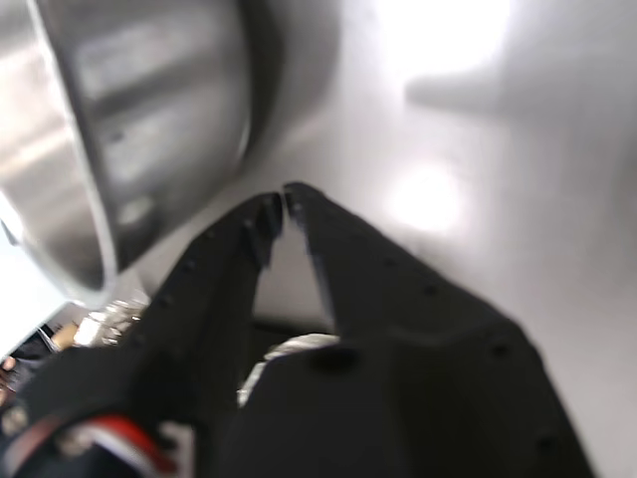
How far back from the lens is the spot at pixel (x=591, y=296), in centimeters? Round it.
15 centimeters
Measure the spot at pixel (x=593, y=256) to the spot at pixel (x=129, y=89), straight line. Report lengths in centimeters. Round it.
18 centimeters
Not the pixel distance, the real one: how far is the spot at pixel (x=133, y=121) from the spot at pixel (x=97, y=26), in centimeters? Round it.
4 centimeters
